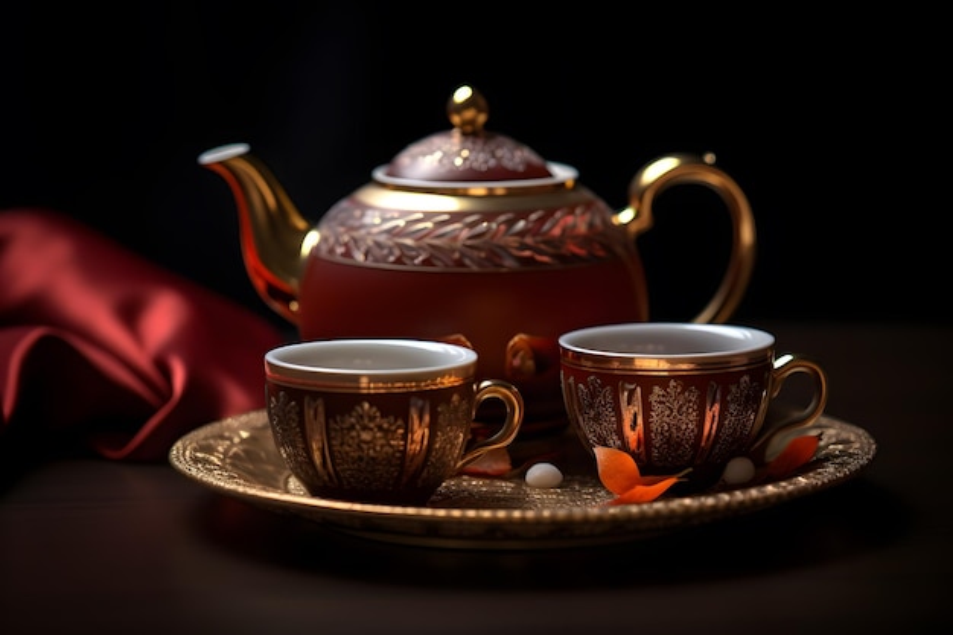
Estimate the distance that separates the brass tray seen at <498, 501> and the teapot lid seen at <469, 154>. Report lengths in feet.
0.6
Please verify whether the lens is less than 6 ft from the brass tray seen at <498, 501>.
yes
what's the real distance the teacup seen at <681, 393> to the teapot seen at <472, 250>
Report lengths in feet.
0.4
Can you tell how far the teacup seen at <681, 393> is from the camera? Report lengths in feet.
3.6
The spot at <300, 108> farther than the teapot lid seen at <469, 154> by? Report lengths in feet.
1.1
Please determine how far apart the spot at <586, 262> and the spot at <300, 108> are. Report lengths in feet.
1.2
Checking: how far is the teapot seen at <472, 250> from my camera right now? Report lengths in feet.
3.8
